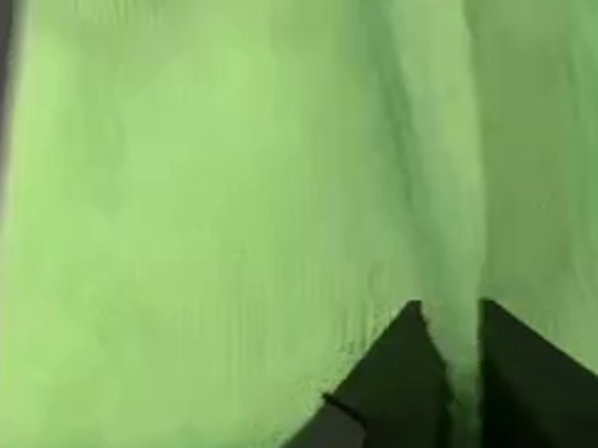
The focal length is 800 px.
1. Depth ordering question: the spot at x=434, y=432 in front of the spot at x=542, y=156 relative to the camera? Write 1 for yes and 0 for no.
1
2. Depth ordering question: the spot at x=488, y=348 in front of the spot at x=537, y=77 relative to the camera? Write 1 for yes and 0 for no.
1
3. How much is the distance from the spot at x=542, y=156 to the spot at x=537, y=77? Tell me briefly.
Close to 1.8 centimeters.
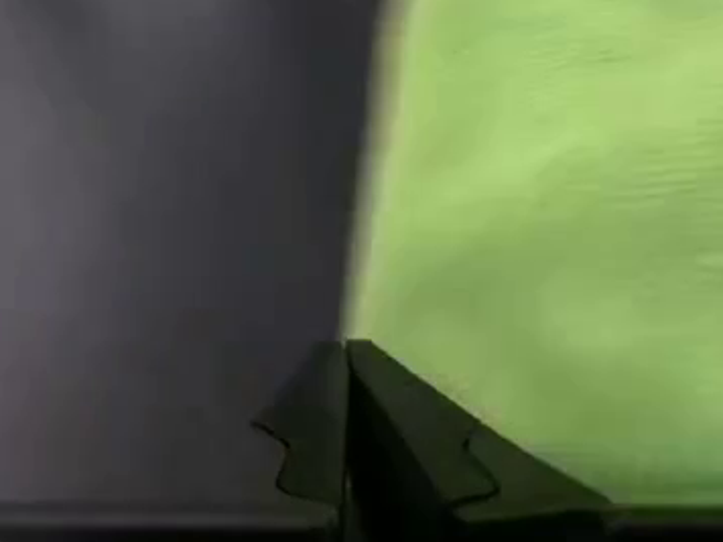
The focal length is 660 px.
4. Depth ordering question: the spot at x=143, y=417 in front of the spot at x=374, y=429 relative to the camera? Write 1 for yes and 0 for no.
0
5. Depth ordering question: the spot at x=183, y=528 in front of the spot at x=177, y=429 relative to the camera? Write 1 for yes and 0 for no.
1
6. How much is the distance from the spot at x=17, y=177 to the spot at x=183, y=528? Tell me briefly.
Close to 16.1 centimeters.
